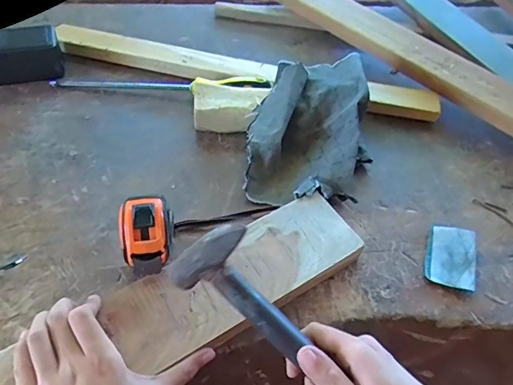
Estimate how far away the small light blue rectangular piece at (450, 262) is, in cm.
44.1
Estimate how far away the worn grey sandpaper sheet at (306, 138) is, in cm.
51.0
